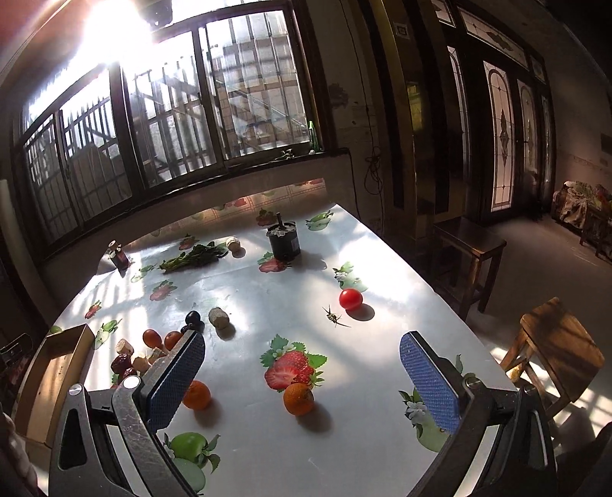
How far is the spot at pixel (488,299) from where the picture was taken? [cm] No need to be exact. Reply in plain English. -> The depth is 101 cm.
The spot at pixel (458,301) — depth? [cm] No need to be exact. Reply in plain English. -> Approximately 116 cm.
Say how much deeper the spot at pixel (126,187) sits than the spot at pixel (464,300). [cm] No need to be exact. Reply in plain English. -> About 32 cm.
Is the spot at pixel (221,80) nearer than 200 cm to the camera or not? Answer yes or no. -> yes
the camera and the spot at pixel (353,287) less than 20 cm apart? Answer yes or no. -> no
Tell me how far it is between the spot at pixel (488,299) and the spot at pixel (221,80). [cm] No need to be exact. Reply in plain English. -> approx 203 cm
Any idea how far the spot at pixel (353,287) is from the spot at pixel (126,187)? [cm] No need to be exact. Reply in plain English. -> Approximately 174 cm.
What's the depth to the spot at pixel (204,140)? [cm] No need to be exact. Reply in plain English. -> 122 cm.
